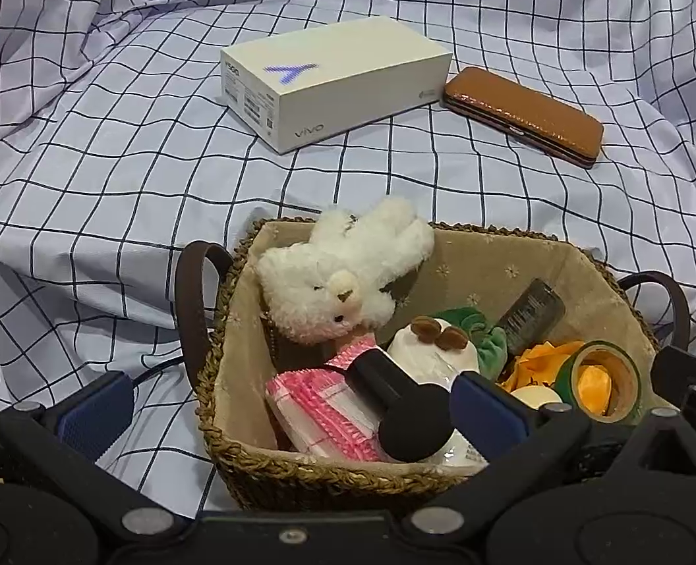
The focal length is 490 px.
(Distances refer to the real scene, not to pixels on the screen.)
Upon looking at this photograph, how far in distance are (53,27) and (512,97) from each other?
43.9 cm

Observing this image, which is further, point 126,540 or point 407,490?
point 407,490

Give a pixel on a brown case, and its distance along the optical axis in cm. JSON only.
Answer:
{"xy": [524, 112], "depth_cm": 38.5}

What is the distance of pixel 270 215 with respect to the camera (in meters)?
0.304

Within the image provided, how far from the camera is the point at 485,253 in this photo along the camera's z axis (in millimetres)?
309

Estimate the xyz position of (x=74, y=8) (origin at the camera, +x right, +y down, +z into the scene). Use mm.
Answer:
(-264, -271, 375)

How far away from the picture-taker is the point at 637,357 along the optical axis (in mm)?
235

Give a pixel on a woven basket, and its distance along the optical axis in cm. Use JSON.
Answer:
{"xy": [223, 445], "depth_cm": 15.7}

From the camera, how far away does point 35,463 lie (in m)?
0.062

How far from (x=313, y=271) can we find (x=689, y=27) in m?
0.496

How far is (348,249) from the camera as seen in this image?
26.9cm

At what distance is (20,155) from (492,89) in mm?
412

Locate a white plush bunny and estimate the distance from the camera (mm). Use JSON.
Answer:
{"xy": [343, 274], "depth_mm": 252}

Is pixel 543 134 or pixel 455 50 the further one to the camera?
pixel 455 50

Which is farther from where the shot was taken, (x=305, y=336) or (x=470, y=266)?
(x=470, y=266)

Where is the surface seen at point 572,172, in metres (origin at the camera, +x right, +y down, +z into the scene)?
(0.182, -0.086, 0.361)

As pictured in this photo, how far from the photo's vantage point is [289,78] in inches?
12.41

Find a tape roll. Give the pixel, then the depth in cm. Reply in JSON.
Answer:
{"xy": [606, 379], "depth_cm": 23.3}

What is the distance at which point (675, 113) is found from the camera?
41.8 cm

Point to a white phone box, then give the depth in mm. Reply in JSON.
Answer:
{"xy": [333, 80], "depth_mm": 321}

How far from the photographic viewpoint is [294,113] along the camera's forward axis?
0.320 m

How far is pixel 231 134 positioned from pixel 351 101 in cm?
9.3

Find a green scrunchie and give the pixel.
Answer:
(474, 333)
